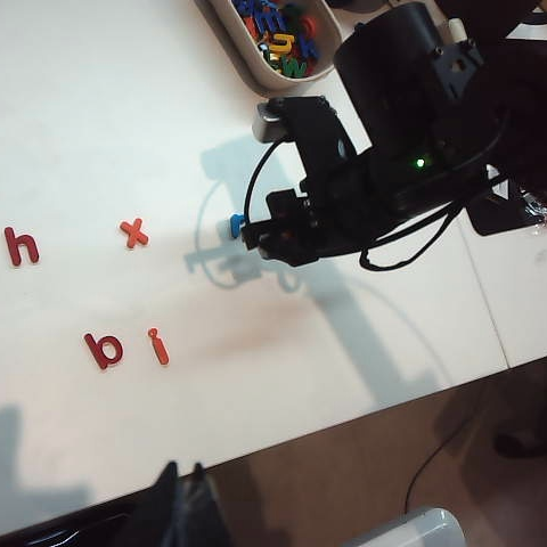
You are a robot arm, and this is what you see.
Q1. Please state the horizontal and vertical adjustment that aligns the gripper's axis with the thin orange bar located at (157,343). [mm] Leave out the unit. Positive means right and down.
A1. -59, 188

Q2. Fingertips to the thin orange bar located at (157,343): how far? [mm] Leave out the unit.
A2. 355

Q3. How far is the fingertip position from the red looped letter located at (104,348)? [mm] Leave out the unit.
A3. 346

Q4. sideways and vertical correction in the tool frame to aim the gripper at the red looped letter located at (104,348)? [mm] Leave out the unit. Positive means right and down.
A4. -101, 180

